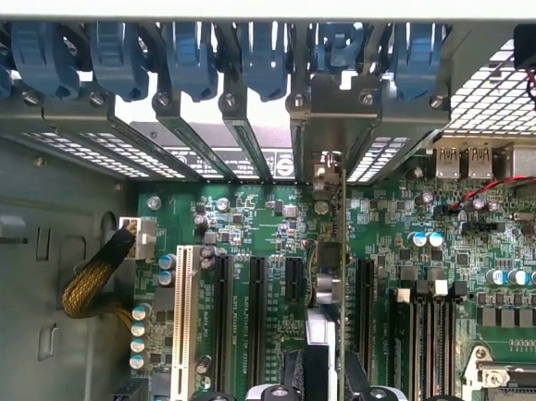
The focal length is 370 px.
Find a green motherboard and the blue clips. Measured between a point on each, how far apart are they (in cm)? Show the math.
Green motherboard: pixel (265, 231), depth ≈ 21.7 cm
Blue clips: pixel (265, 55), depth ≈ 9.4 cm
Offset in the image plane ≈ 4.8 cm
Depth offset = 21.7 − 9.4 = 12.3 cm
Straight-line distance = √(offset in the image plane² + depth offset²) = √(4.8² + 12.3²) = 13.2 cm
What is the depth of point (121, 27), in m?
0.094
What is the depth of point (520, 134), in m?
0.178
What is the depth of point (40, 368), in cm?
15.1
